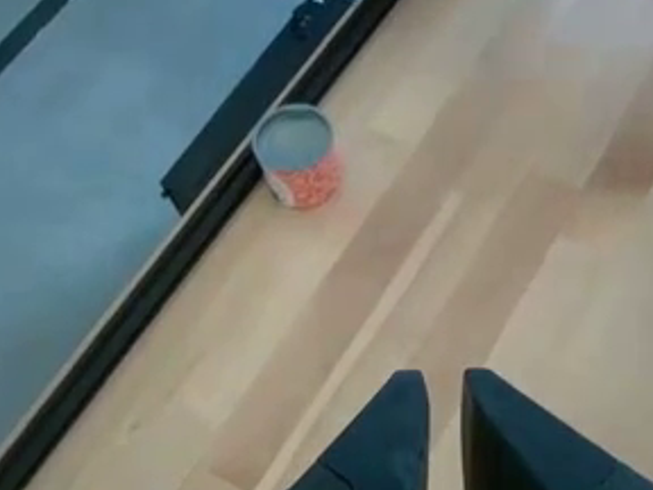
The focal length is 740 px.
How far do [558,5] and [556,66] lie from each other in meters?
0.075

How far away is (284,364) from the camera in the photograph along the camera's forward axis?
0.559 meters

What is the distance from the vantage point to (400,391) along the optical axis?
0.309ft

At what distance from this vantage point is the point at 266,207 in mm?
627

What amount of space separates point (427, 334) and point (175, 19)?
1559mm

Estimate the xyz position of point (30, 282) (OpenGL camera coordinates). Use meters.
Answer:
(-0.621, -0.080, -1.580)

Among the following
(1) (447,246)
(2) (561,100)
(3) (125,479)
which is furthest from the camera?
(2) (561,100)

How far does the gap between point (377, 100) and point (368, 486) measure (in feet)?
2.023

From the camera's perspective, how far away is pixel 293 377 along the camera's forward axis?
0.553 meters

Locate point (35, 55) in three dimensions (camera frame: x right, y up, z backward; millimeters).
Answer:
(-728, 473, -1902)

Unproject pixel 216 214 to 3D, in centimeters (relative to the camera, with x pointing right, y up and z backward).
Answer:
(-9.0, 2.5, -61.9)

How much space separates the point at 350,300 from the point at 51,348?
43.13 inches

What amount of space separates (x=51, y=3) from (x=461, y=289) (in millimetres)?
1765

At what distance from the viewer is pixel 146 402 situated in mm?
559

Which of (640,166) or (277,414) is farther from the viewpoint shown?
(640,166)

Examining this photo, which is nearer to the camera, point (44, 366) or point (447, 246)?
point (447, 246)

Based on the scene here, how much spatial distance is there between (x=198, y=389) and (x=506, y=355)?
23.4 centimetres

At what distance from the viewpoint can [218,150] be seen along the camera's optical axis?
1.090 metres

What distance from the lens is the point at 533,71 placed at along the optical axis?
659mm

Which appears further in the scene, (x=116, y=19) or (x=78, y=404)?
(x=116, y=19)

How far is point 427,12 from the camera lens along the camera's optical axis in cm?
70.6

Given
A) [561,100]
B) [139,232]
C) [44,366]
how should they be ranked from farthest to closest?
[139,232] > [44,366] > [561,100]

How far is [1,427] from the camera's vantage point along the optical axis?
142.9cm
